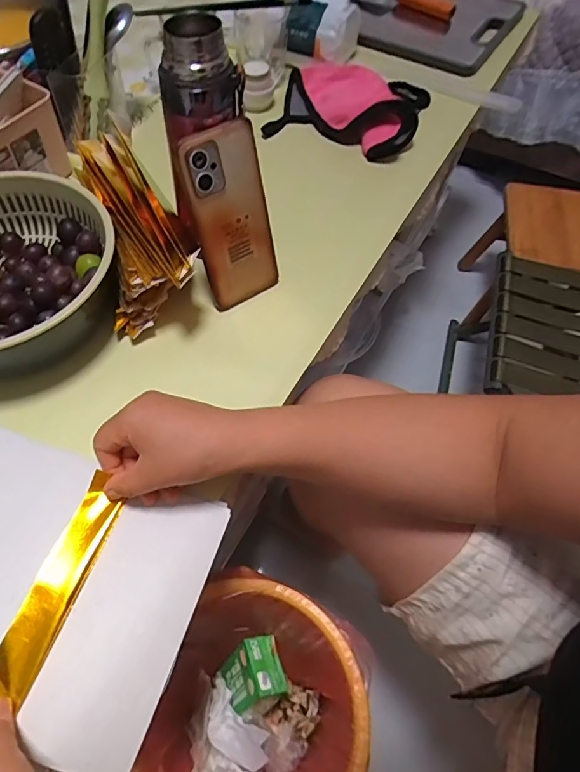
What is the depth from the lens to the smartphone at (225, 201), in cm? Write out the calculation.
Edges: (207, 128), (240, 304)
True size parallel to the image plane ≈ 16.6 cm
Size in pixels = √((240 − 207)² + (304 − 128)²) = 179 px
Focal length ≈ 480 px
Distance = focal length × true size ÷ size in pixels = 480 × 16.6 ÷ 179 = 44.5 cm
